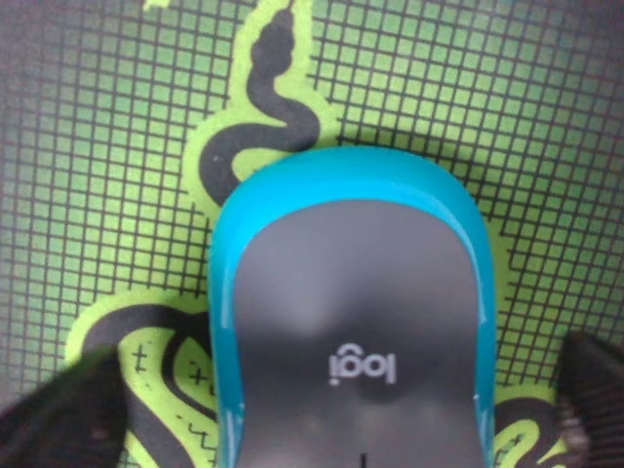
1. Give me the range from the camera to the emblem at pixel x=273, y=107.
Approx. 12.2 centimetres.
2. Lateral offset direction of the emblem at pixel x=273, y=107 relative to the TCP: left or right?
Left.
3. Operator question: how far should I jog the arm left/right and up/down to center on the mouse at pixel x=351, y=322?
Right by 0.2 centimetres; up by 2.5 centimetres.
